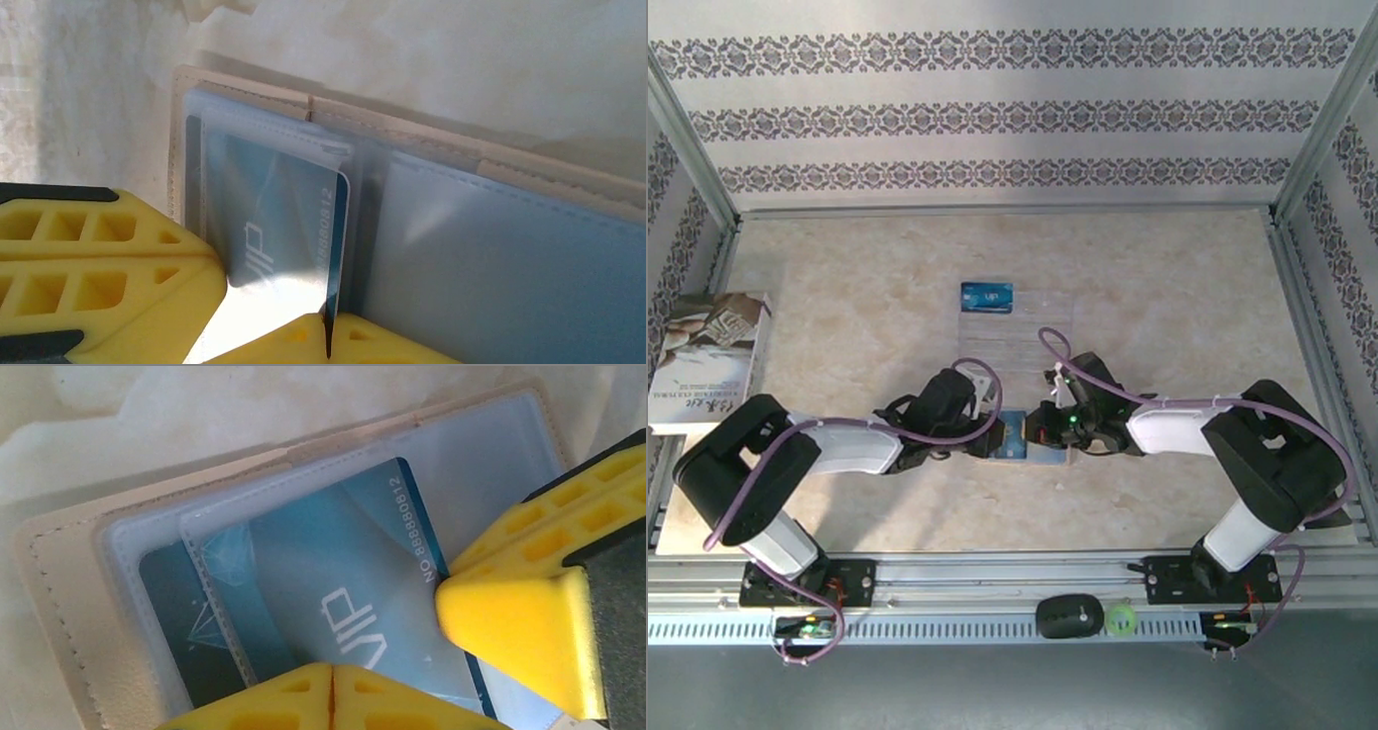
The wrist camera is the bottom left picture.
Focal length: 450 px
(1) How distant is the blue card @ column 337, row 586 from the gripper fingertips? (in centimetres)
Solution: 2
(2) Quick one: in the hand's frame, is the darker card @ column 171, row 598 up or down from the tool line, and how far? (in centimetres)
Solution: 2 up
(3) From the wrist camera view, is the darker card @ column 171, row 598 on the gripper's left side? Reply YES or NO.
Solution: YES
